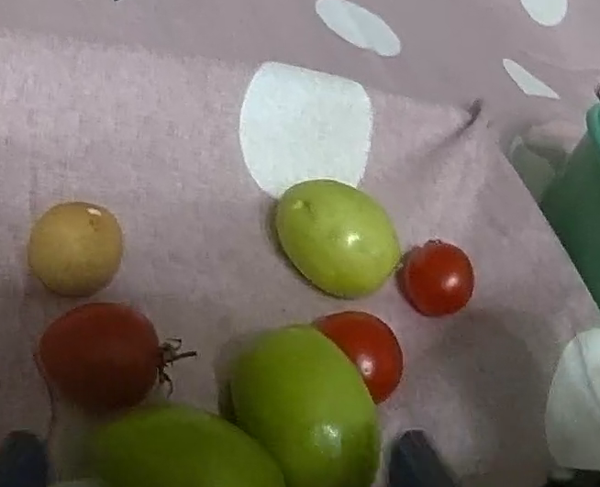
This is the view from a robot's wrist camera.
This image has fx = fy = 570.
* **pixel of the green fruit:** x=187, y=481
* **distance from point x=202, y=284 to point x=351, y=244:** 5.1 centimetres.
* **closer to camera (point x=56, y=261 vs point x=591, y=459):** Point x=56, y=261.
